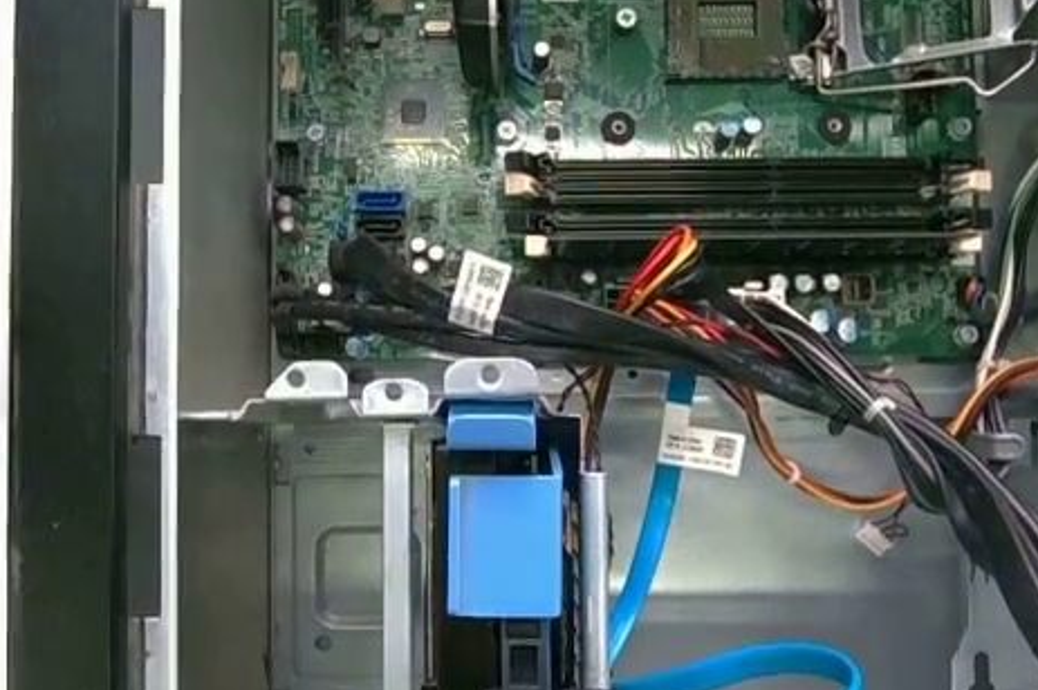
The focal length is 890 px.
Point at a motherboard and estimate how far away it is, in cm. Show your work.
Location: (543, 61)
Opposite edges: (276, 100), (974, 100)
Size in pixels = 974 - 276 = 698 px
Physical size ≈ 24.1 cm
Depth = focal length · physical size / size in pixels = 890 · 24.1 / 698 = 30.7 cm
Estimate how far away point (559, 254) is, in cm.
29.6
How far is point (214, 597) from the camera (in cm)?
24.7
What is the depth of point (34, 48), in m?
0.151
